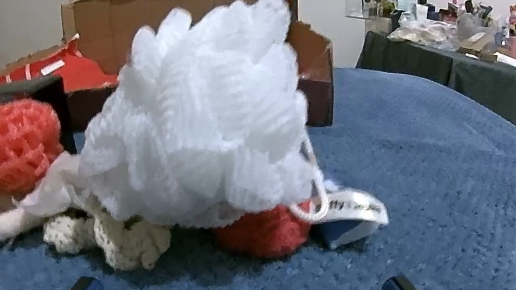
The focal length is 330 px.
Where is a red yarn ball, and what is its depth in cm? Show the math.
Pixel: (268, 233)
Opposite edges: (222, 245), (308, 224)
Size in the image = sqrt((308 - 222)**2 + (245 - 224)**2) = 89 px
Actual size ~ 3.7 cm
Distance = focal length * actual size / size in the image = 330 * 3.7 / 89 = 13.7 cm
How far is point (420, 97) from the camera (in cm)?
37.6
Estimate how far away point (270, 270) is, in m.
0.132
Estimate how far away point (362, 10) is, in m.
1.203
